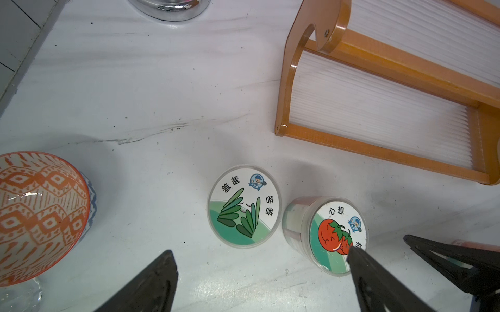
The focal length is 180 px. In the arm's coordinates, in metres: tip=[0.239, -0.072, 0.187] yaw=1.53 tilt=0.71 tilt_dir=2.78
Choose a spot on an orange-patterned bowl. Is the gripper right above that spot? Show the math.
Orange-patterned bowl: pixel (51, 229)
Where the gripper would land: (236, 227)
Gap right in the picture ~ -0.162 m
Gap up in the picture ~ 0.004 m
Picture right, in the arm's axes = (cos(yaw), sin(yaw)) = (cos(1.53), sin(1.53)) = (0.041, 0.999)
Picture up, in the arm's axes = (-sin(yaw), cos(yaw)) = (-0.999, 0.041)
Move = gap right * picture right + gap up * picture up = -0.162 * (0.041, 0.999) + 0.004 * (-0.999, 0.041) = (-0.011, -0.162) m
Goal = tip + move = (0.239, -0.072) + (-0.011, -0.162) = (0.228, -0.234) m
Distance to move = sqrt((-0.011)**2 + (-0.162)**2) = 0.162 m
Lined up (within 0.02 m)? 0.162 >= 0.02, so no
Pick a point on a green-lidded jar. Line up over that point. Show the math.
Green-lidded jar: pixel (243, 205)
Where the gripper would land: (236, 227)
Gap right in the picture ~ 0.007 m
Gap up in the picture ~ 0.021 m
Picture right, in the arm's axes = (cos(yaw), sin(yaw)) = (cos(1.53), sin(1.53)) = (0.041, 0.999)
Picture up, in the arm's axes = (-sin(yaw), cos(yaw)) = (-0.999, 0.041)
Move = gap right * picture right + gap up * picture up = 0.007 * (0.041, 0.999) + 0.021 * (-0.999, 0.041) = (-0.021, 0.008) m
Goal = tip + move = (0.239, -0.072) + (-0.021, 0.008) = (0.218, -0.064) m
Distance to move = sqrt((-0.021)**2 + 0.008**2) = 0.022 m
Already lined up (within 0.02 m)? 0.022 >= 0.02, so no
